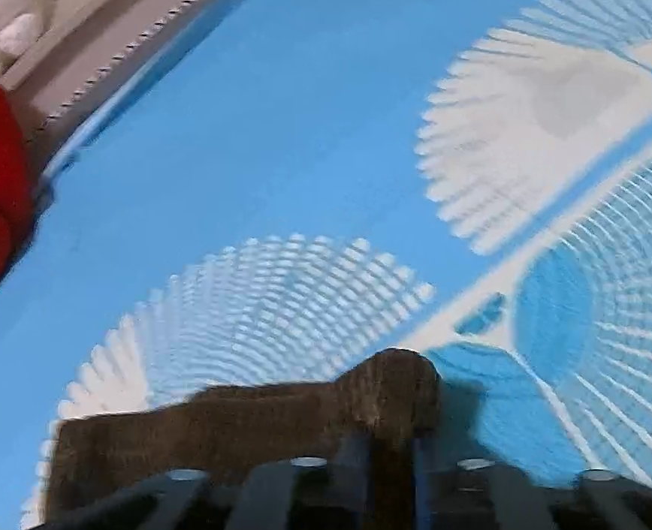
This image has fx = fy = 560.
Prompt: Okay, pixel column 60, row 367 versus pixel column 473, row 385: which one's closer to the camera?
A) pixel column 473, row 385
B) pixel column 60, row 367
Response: A)

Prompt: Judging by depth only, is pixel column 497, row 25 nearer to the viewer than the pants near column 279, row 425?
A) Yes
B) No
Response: B)

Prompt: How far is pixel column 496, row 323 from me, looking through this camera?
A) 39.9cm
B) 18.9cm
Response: B)

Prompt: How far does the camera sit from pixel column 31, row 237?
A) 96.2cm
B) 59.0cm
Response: B)

